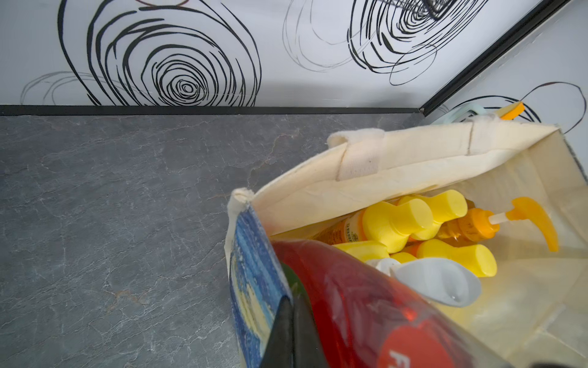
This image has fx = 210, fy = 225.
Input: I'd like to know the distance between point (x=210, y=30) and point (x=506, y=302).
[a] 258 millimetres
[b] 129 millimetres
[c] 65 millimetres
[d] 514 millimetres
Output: [d] 514 millimetres
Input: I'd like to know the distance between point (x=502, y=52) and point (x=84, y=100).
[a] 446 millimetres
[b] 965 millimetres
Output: [b] 965 millimetres
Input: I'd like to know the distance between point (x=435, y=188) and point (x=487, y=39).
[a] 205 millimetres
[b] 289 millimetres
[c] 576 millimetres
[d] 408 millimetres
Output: [c] 576 millimetres
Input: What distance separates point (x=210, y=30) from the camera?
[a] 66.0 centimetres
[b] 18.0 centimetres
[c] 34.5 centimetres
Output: [c] 34.5 centimetres
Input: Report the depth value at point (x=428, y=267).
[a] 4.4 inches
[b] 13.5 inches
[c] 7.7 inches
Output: [a] 4.4 inches
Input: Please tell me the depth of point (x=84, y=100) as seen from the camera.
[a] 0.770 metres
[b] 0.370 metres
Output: [b] 0.370 metres
